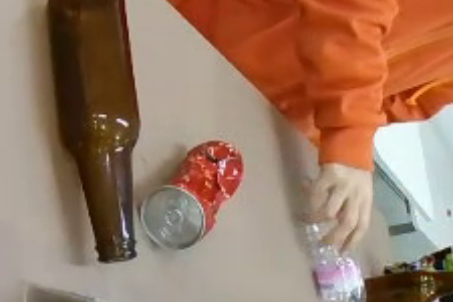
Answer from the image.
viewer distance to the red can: 0.535 metres
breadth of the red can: 0.048 metres
